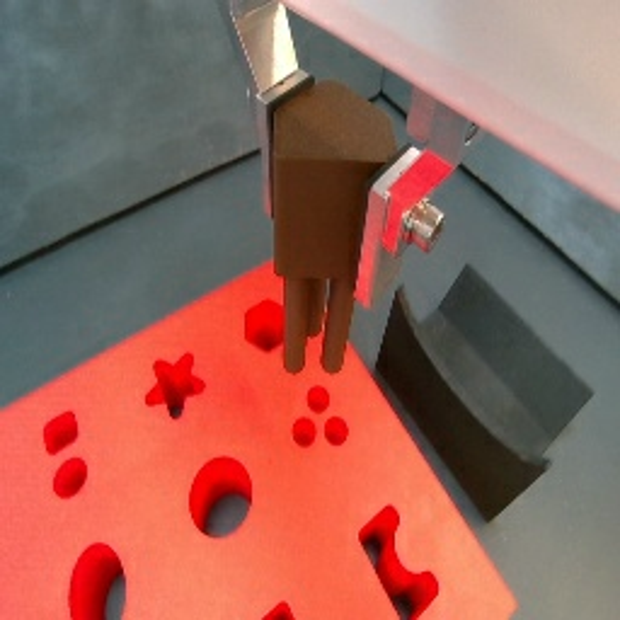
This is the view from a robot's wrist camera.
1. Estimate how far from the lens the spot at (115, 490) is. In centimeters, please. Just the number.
21.2
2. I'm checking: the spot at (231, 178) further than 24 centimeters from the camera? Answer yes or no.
yes
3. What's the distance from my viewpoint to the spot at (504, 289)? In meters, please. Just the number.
0.367
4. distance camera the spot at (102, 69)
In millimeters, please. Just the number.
366
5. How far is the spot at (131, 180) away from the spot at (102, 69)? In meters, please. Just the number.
0.082
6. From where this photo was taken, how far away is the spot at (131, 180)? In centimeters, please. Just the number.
38.5
